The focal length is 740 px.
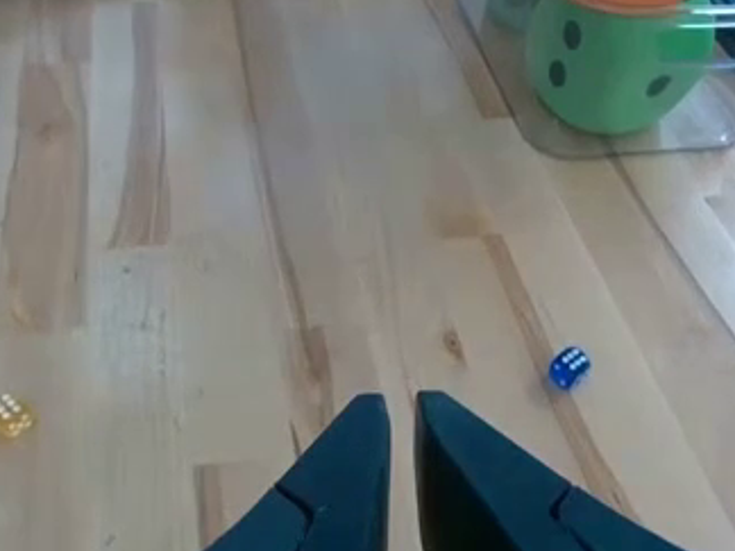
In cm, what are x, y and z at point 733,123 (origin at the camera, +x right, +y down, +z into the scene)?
(23.1, -9.6, 47.8)

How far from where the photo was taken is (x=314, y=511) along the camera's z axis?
0.068 m

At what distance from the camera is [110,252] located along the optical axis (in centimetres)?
37.7

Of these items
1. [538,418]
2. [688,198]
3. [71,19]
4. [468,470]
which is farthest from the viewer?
[71,19]

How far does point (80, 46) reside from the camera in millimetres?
492

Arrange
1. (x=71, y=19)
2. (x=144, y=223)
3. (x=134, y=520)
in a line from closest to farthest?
(x=134, y=520)
(x=144, y=223)
(x=71, y=19)

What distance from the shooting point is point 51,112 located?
0.445 meters

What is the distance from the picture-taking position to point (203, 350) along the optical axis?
34.4 centimetres

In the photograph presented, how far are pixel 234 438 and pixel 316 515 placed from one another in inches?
10.19

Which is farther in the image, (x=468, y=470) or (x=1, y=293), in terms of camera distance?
(x=1, y=293)

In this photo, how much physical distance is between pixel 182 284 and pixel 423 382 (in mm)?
129

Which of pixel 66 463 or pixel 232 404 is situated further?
pixel 232 404

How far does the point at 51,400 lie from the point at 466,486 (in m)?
0.287

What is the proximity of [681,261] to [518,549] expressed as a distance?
0.384 meters

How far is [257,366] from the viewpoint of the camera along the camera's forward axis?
34.1 cm

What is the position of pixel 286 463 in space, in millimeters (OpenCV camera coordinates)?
(-34, 80, 310)

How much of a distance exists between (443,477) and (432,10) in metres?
0.521

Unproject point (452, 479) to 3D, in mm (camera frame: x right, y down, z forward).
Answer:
(9, 23, 82)

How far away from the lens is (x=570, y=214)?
42.8cm

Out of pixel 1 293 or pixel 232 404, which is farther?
pixel 1 293

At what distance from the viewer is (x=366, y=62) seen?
506mm

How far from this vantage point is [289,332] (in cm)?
35.5

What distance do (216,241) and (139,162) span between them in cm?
7.7
